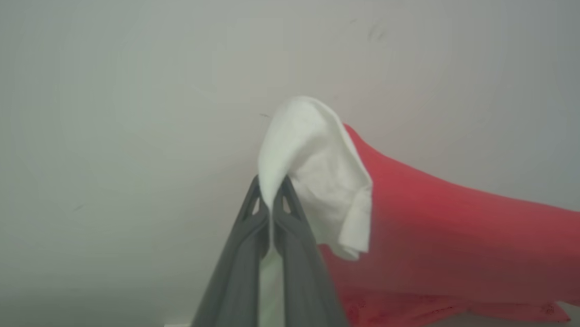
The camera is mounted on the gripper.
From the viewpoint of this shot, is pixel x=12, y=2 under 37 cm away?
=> yes
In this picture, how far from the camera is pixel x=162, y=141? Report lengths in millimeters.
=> 229 mm
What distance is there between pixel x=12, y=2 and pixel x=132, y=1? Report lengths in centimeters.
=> 11.5 cm
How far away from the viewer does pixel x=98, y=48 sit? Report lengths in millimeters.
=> 198 mm
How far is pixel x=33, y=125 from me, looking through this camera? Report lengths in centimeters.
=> 20.4 cm
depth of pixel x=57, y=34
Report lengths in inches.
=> 8.0 in
